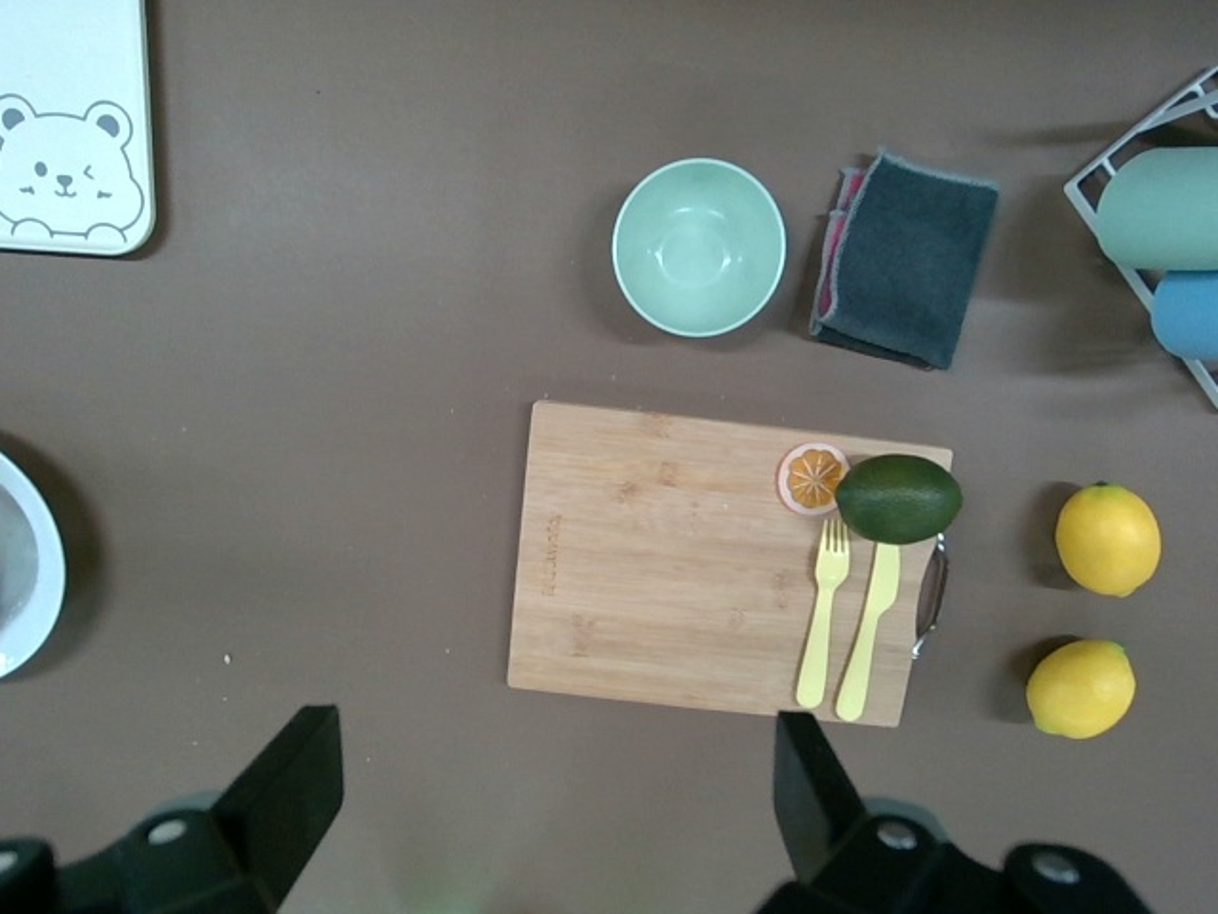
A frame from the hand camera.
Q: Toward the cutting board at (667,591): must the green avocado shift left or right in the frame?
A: left
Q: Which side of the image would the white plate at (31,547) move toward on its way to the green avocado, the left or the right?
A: right
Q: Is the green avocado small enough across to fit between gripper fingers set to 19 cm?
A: yes
